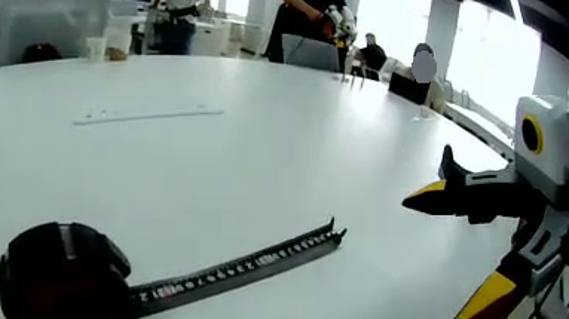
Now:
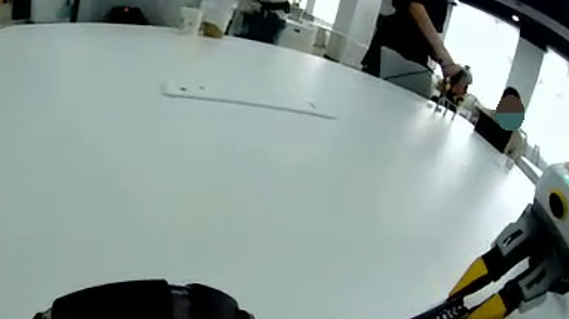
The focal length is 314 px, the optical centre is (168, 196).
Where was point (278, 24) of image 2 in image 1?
[188, 29]
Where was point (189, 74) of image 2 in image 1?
[96, 101]
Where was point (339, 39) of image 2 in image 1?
[254, 30]
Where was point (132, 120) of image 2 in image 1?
[53, 148]
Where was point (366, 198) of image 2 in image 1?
[243, 170]
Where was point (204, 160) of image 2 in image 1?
[107, 168]
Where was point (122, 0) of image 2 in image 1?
[35, 39]
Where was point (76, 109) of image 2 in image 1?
[9, 147]
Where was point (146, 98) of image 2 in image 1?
[62, 128]
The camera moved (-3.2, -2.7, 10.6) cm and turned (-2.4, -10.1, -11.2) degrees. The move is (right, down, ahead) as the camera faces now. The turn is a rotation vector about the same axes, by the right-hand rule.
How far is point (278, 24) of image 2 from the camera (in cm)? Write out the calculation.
Same point in image 1: (188, 29)
Lens distortion: too large to triangulate
Depth by eye ≈ 243.4 cm
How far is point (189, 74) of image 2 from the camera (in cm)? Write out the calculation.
Same point in image 1: (96, 101)
Lens distortion: too large to triangulate
Depth by eye ≈ 51.3 cm
